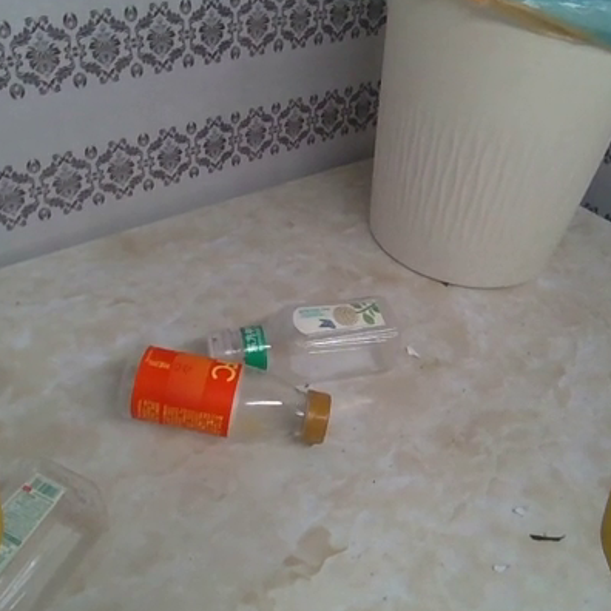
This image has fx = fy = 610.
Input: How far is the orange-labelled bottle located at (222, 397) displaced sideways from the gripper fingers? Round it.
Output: left by 6 centimeters
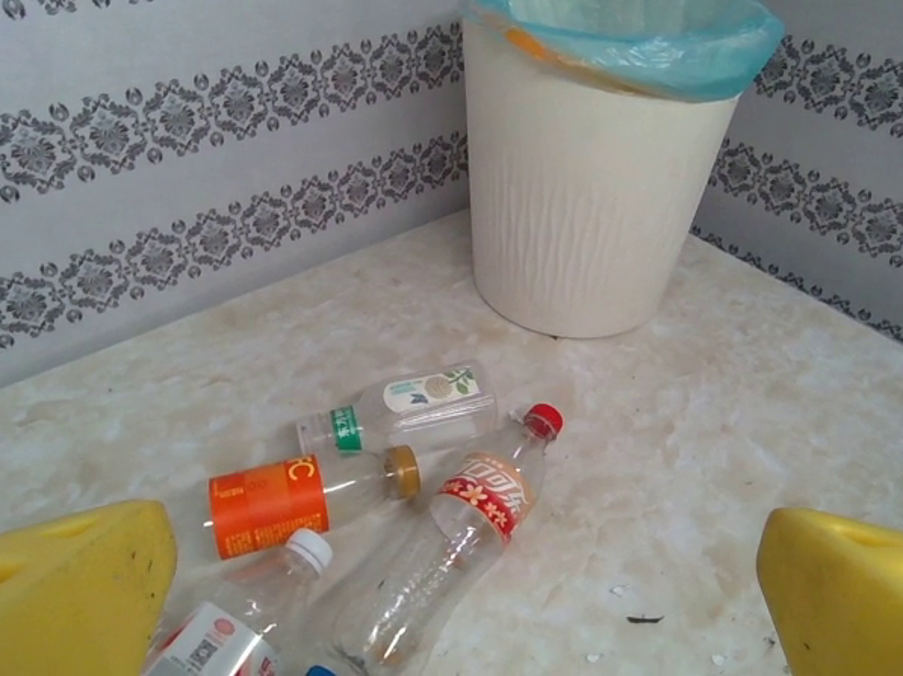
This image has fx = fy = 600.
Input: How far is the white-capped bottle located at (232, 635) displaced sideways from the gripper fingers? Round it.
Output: left by 13 centimeters
